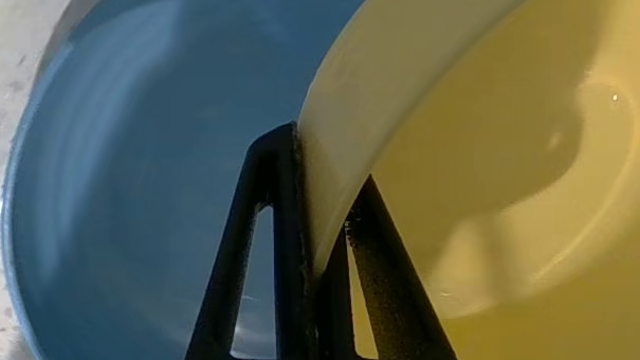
1. Check if the yellow bowl at (609, 195) is closer to camera than the grey-blue plate at (145, 165).
Yes
2. I'd like to know the distance between the grey-blue plate at (145, 165) and the yellow bowl at (609, 195). Answer in inches. Digits only.
5.4
3. Does pixel (42, 128) lie farther from the camera than pixel (541, 139)?
Yes
